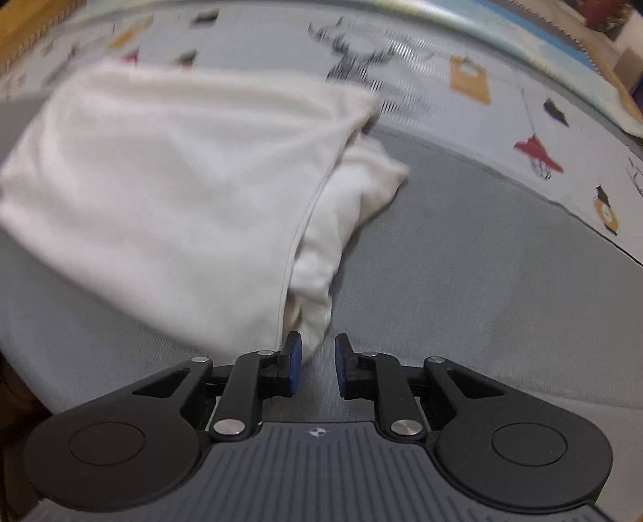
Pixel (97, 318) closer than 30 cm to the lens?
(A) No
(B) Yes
B
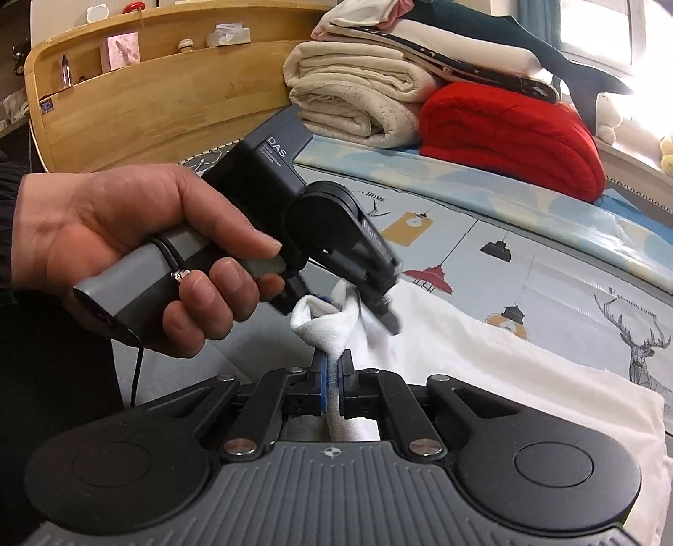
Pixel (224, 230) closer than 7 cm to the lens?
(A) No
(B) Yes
A
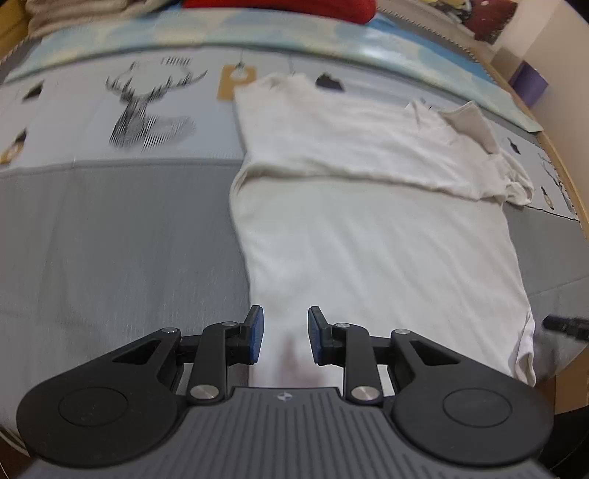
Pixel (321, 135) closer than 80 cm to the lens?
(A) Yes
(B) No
A
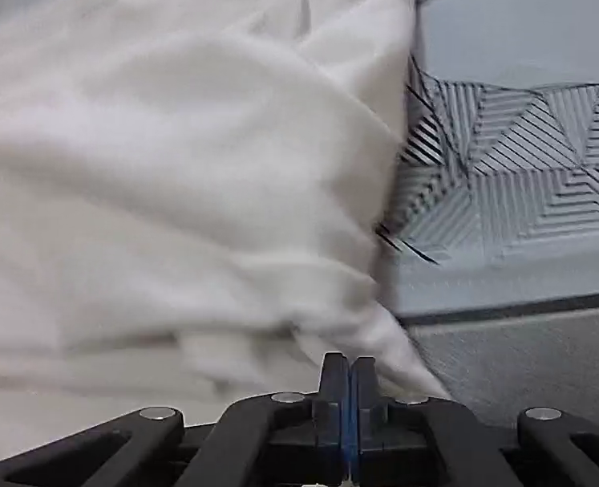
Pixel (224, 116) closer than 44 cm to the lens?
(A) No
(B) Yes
B
